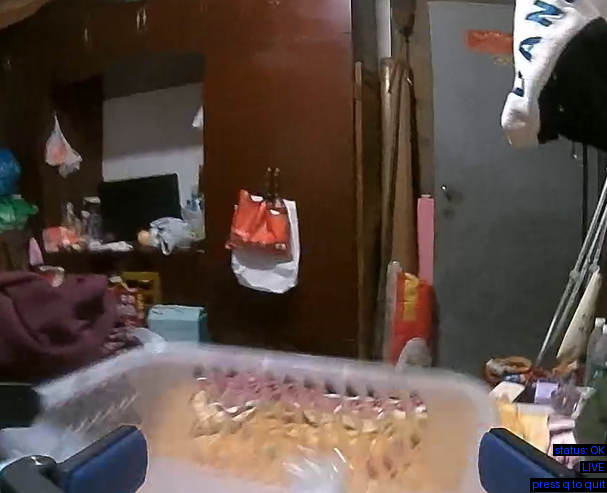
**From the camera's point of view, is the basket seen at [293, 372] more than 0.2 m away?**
yep

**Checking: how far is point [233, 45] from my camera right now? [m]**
2.52 m

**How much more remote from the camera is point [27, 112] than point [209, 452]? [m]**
2.64 m

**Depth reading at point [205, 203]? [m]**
2.62 m

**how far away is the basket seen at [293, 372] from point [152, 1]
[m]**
2.84 m

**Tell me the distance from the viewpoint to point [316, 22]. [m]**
2.37 m

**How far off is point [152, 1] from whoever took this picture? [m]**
2.65 m

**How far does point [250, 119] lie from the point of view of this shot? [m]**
2.51 m

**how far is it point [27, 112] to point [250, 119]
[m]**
1.65 m

